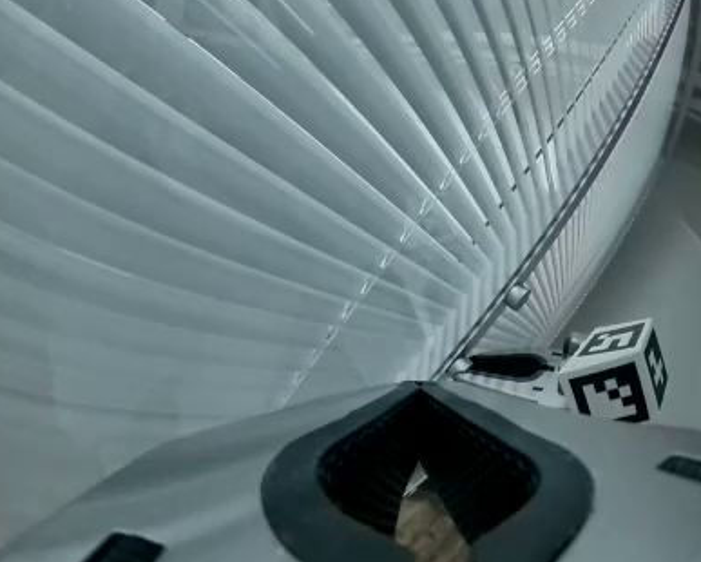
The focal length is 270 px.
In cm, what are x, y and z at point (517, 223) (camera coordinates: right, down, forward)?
(18.2, -6.2, 26.0)

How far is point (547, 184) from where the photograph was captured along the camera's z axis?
23.9 cm

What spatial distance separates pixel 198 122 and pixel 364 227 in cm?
11.0

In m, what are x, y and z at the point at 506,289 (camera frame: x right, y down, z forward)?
(0.174, 0.012, 0.276)

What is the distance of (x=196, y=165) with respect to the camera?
0.107 metres

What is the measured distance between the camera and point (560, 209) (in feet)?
0.819

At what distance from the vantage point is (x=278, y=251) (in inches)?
6.13

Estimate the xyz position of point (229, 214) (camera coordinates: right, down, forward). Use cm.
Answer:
(-5.9, -3.0, 12.9)

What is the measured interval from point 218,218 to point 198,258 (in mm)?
23

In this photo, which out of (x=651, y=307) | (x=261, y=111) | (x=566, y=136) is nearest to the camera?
(x=261, y=111)

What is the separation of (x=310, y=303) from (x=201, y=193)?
0.101m

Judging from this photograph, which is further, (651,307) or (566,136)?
(651,307)

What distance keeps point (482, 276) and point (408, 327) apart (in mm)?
103

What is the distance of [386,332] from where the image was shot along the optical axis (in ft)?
0.859

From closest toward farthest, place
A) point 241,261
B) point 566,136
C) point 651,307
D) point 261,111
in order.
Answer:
1. point 261,111
2. point 241,261
3. point 566,136
4. point 651,307

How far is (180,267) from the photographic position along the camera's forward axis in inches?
5.17

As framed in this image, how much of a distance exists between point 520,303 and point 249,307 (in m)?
0.274

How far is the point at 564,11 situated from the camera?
11.2cm

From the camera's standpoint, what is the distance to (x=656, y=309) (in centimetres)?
87.5

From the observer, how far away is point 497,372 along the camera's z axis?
0.281 meters

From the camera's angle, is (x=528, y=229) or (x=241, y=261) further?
(x=528, y=229)

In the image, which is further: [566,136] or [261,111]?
[566,136]

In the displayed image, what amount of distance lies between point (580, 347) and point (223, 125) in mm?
288
